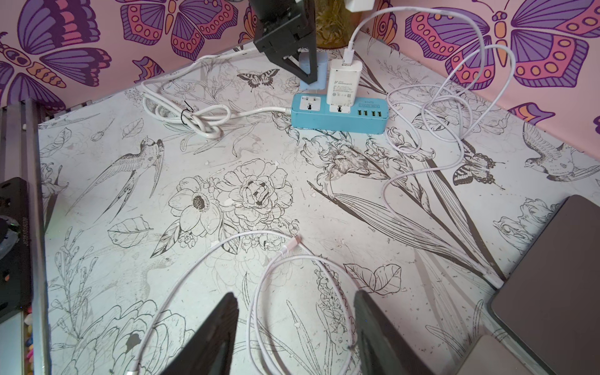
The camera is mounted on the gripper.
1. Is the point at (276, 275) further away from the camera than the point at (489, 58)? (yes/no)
No
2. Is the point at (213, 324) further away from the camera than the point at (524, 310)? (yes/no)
No
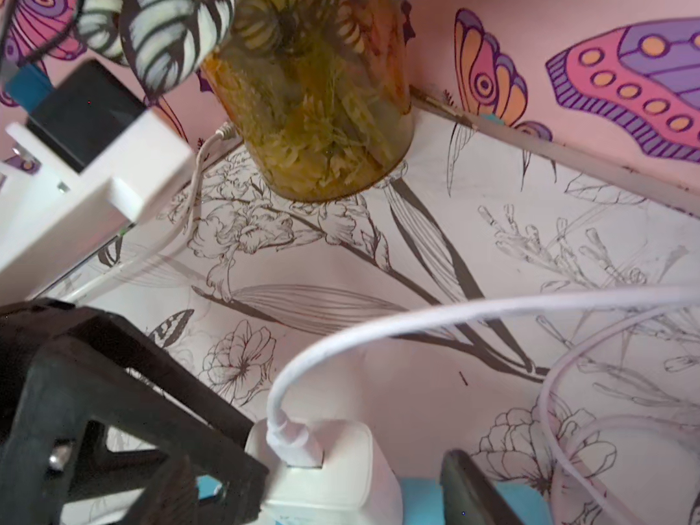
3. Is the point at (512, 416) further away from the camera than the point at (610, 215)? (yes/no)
No
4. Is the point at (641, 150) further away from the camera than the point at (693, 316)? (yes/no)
Yes
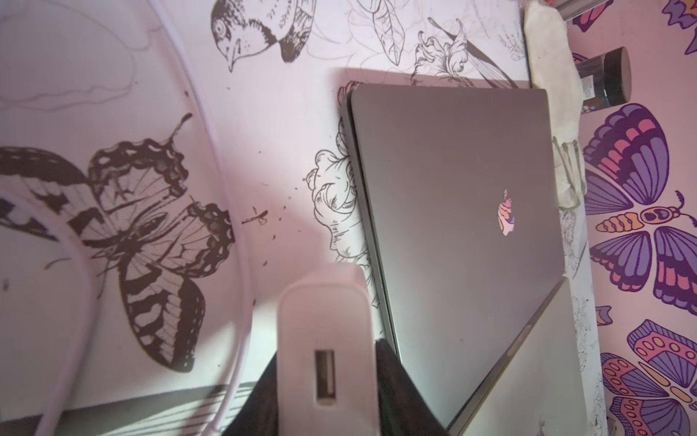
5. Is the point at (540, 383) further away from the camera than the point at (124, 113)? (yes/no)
Yes
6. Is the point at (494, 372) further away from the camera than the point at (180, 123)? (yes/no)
Yes
